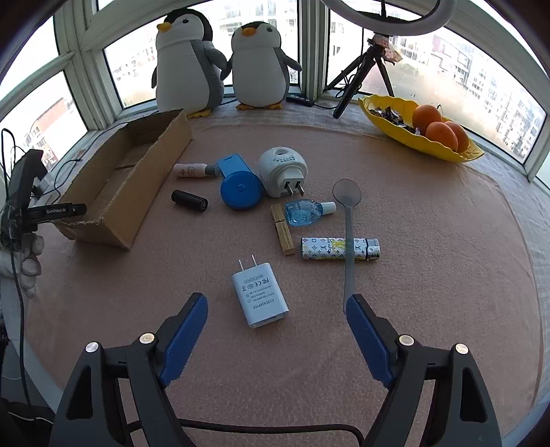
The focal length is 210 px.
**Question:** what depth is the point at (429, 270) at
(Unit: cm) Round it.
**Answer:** 19 cm or so.

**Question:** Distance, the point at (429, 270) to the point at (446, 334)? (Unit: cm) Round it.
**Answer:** My estimate is 8 cm.

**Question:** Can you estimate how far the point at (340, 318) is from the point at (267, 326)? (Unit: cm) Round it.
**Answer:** Around 7 cm.

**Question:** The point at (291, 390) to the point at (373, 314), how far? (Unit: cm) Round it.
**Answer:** Somewhere around 11 cm.

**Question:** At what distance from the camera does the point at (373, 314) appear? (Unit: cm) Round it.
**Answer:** The point at (373, 314) sits about 9 cm away.

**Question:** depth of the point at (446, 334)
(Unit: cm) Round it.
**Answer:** Estimated at 15 cm.

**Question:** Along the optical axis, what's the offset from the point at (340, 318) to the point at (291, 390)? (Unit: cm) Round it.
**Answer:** Approximately -3 cm.

